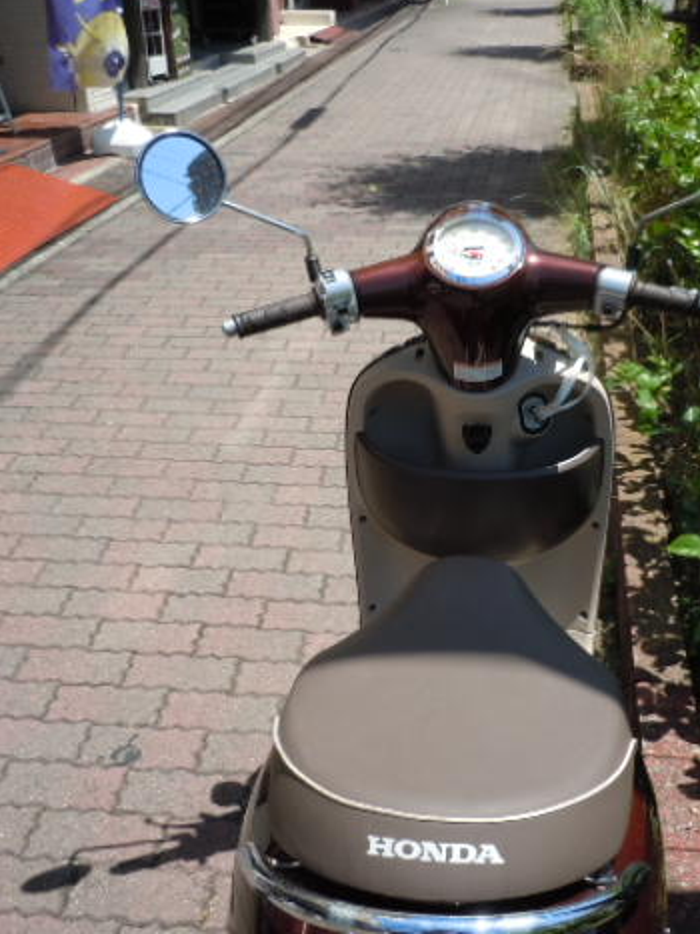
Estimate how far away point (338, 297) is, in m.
1.337
